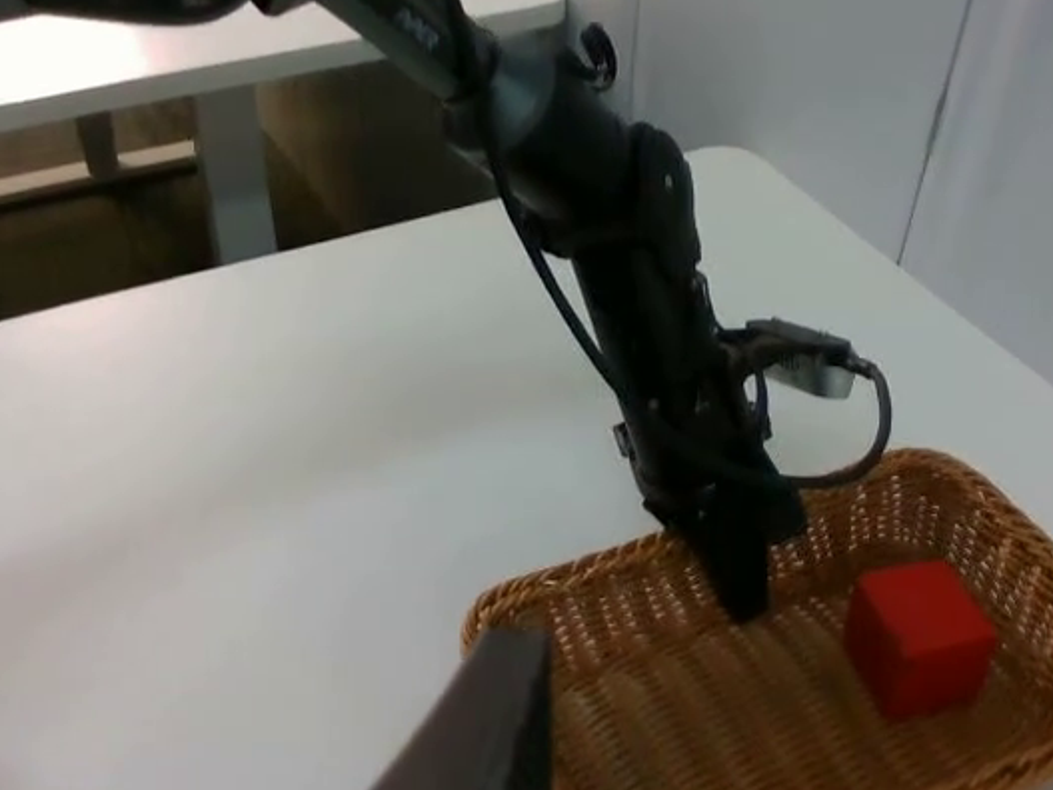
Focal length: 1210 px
in the image, relative to the basket at pixel (698, 717), is the red block at pixel (920, 643) left or right? -> right
Is the width of the red block at pixel (920, 643) larger than 10 cm? Write 1 for yes and 0 for no. -> 0
